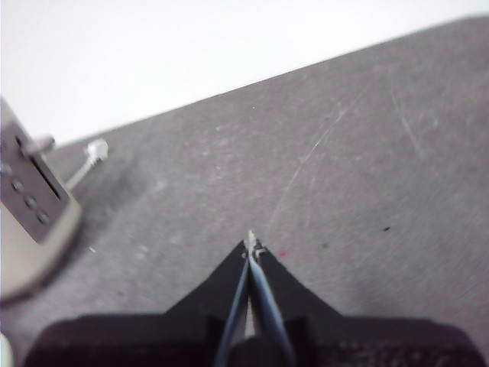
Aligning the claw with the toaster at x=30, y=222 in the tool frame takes 22.4 centimeters left and 9.4 centimeters down.
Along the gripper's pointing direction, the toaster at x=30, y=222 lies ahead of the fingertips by 20.1 centimeters.
